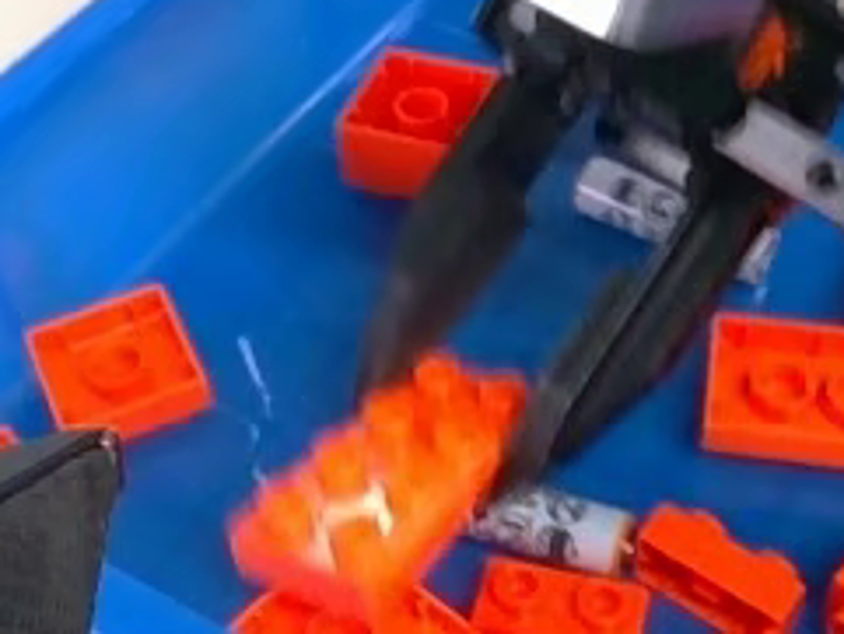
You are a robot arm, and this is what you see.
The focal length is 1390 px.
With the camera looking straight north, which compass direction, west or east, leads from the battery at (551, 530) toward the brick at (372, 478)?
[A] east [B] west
B
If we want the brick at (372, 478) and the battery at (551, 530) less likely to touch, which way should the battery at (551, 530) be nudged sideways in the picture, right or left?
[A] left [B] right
B
